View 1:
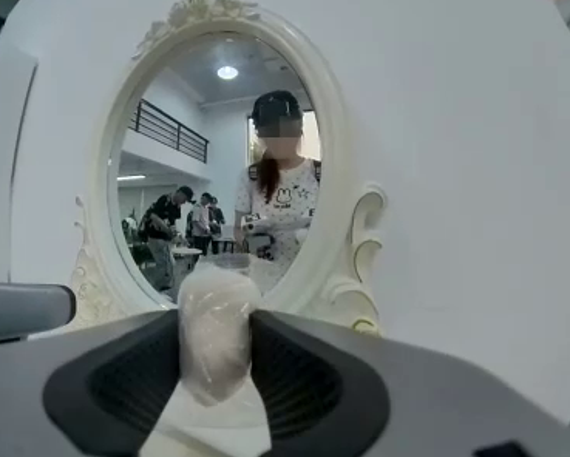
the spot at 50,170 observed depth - 47.9 centimeters.
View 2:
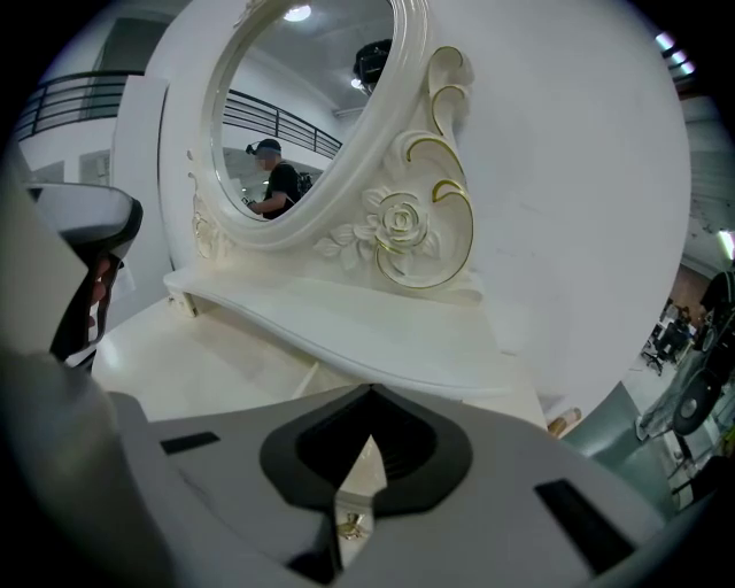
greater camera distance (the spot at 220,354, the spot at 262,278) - The spot at 262,278.
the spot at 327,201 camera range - 20.1 centimeters.
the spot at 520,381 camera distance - 22.0 centimeters.
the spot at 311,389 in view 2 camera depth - 14.6 centimeters.
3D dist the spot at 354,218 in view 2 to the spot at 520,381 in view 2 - 36.5 centimeters.
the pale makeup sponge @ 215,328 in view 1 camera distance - 10.3 centimeters.
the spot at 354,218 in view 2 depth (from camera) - 21.4 centimeters.
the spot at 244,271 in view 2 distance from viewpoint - 32.7 centimeters.
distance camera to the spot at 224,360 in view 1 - 10.3 centimeters.
